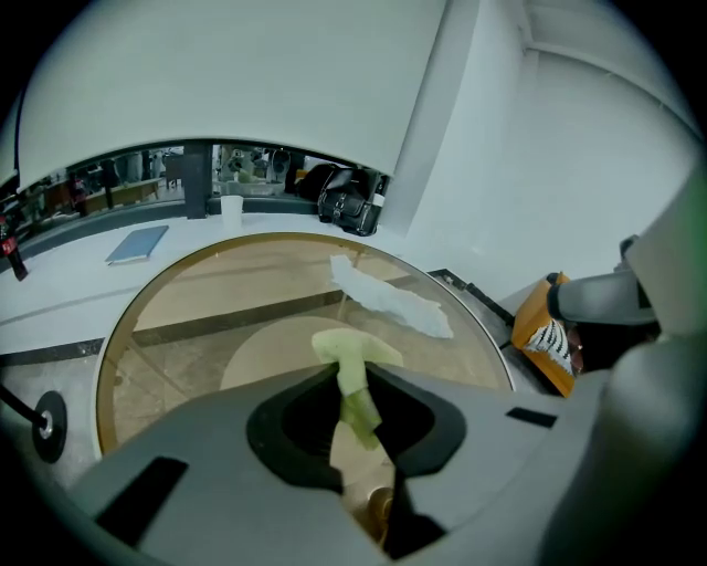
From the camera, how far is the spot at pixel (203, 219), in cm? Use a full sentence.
The estimated depth of the spot at pixel (203, 219) from the camera is 48.4 centimeters.
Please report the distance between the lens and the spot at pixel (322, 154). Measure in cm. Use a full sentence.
The z-distance from the camera to the spot at pixel (322, 154) is 57.2 centimeters.
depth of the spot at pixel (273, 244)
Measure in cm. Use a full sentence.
The camera sees the spot at pixel (273, 244) at a depth of 36.2 centimeters.
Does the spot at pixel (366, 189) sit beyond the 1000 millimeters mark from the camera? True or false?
False.
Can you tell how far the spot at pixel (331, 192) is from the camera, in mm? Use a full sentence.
The spot at pixel (331, 192) sits 670 millimeters from the camera.
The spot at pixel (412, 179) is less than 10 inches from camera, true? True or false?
False.
